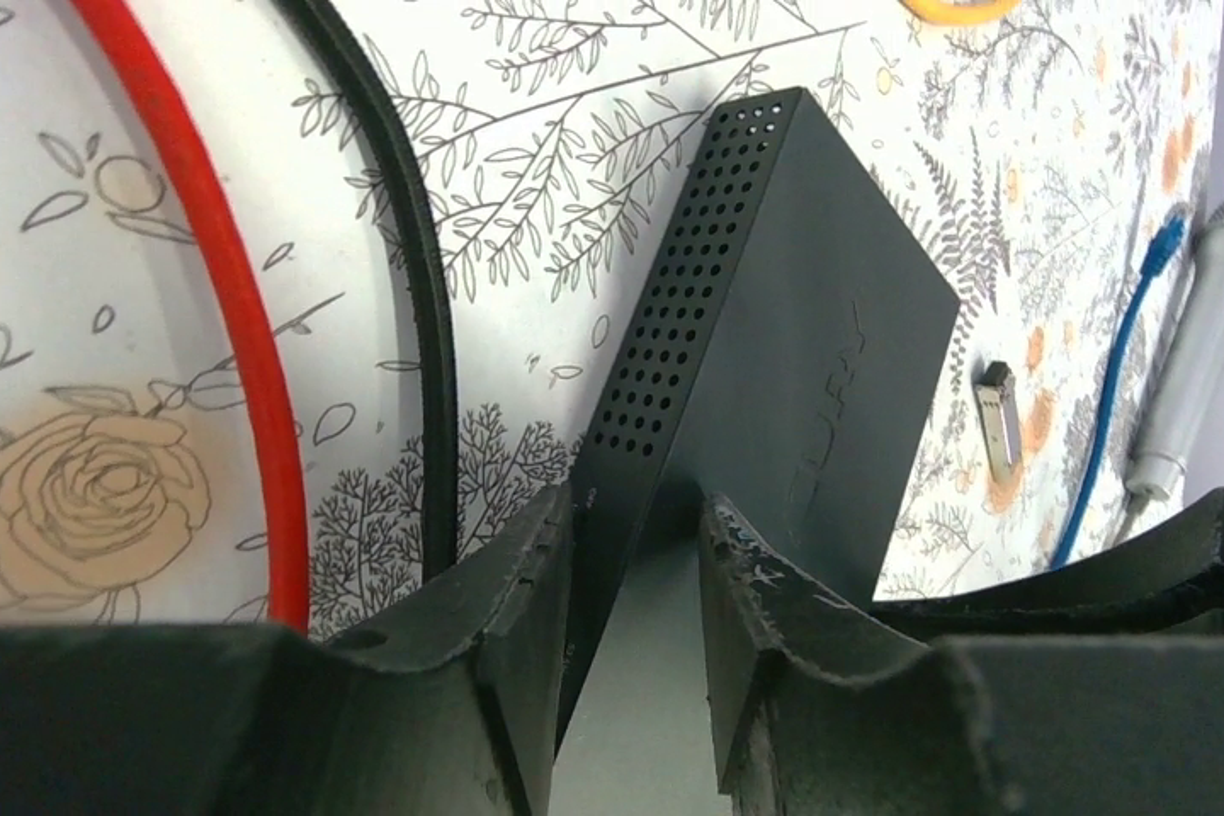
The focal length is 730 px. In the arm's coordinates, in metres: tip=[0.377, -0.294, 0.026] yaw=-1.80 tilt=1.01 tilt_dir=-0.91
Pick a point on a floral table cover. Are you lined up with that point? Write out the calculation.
Floral table cover: pixel (1024, 123)
Going straight down, the gripper lands at: (633, 507)
Offset right in the image ≈ 0.232 m
Offset up in the image ≈ 0.115 m
Image right, in the arm's axes = (cos(yaw), sin(yaw)) = (cos(-1.80), sin(-1.80)) = (-0.227, -0.974)
Image up, in the arm's axes = (-sin(yaw), cos(yaw)) = (0.974, -0.227)
Move = offset right · image right + offset up · image up = 0.232 · (-0.227, -0.974) + 0.115 · (0.974, -0.227) = (0.059, -0.252) m
New position = tip + move = (0.377, -0.294) + (0.059, -0.252) = (0.436, -0.546) m
Length of the move = √(0.059² + (-0.252)²) = 0.259 m
Lined up (within 0.02 m)? 0.259 ≥ 0.02, so no
